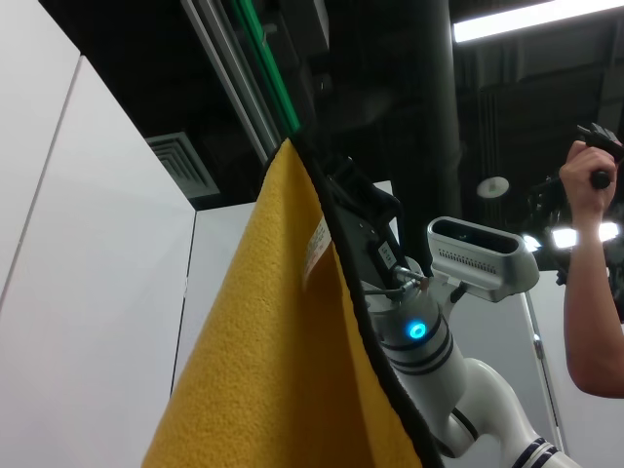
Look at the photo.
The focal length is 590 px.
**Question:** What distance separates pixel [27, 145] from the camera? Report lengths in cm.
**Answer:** About 74.5 cm

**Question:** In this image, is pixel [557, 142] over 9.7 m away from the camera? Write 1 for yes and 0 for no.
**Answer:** 0

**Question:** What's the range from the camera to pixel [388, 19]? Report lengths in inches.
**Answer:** About 128.1 in

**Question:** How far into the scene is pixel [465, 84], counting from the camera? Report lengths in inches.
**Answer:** About 146.2 in

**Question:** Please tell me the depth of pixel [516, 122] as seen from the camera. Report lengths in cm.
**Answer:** About 422.6 cm

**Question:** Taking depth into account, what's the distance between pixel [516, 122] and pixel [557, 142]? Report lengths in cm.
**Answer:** About 40.9 cm

